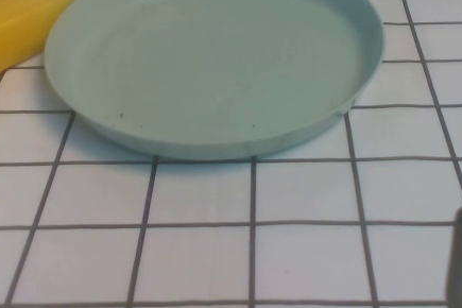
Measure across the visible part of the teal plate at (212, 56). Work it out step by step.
Physical size ≈ 19.0 cm
Opposite edges: (45, 56), (380, 56)
Size in pixels = 380 - 45 = 335 px
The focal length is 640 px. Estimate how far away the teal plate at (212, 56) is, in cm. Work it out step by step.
Depth = focal length × physical size / size in pixels = 640 × 19.0 / 335 = 36.3 cm
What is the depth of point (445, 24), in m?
0.415
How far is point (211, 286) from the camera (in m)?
0.271
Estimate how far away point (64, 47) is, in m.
0.382
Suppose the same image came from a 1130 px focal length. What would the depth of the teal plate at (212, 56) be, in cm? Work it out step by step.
Depth = focal length × physical size / size in pixels = 1130 × 19.0 / 335 = 64.1 cm
